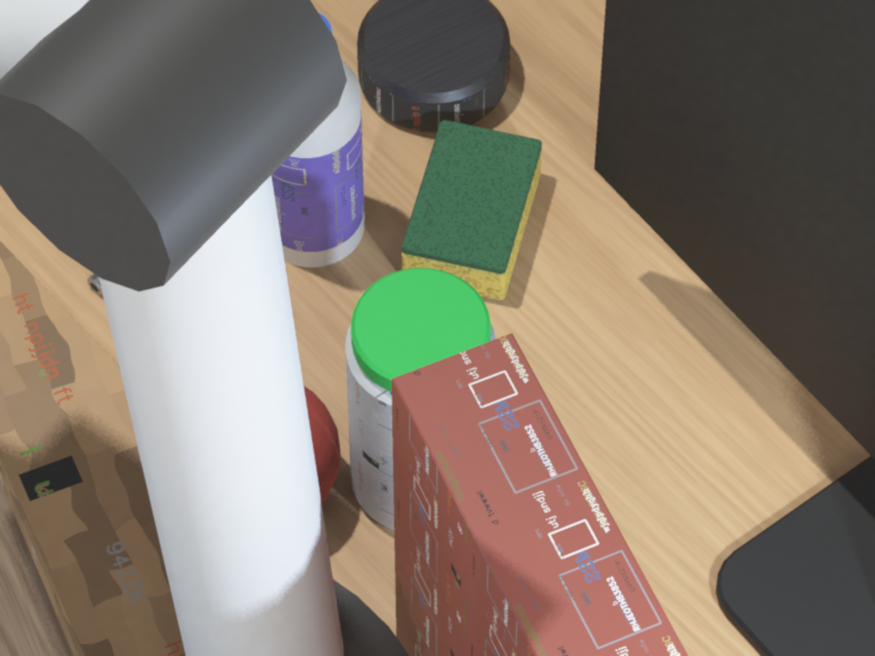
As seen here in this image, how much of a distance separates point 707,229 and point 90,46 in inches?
22.56

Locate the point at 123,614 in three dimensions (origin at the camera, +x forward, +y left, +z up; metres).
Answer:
(1.737, 0.160, -0.146)

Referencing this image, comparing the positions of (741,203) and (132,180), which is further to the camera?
(741,203)

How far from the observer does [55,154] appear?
1.197 metres

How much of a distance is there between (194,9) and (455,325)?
0.474 metres

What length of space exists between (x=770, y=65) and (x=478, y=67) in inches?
13.84

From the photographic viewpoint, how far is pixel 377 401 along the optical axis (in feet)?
5.432

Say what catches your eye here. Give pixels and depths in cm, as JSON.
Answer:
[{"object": "sponge", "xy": [473, 205], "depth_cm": 183.3}]

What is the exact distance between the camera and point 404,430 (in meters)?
1.480

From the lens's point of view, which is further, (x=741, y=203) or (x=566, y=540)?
(x=741, y=203)

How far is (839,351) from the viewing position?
5.423 feet

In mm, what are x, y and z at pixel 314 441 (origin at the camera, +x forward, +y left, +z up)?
(1717, 62, -57)

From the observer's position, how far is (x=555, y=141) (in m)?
1.896

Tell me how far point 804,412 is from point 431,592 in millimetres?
328

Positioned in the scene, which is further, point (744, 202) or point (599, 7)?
point (599, 7)

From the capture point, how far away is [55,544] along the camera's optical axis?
175.9 centimetres

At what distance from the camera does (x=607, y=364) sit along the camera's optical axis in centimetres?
181.7

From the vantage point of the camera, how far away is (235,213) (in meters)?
1.247
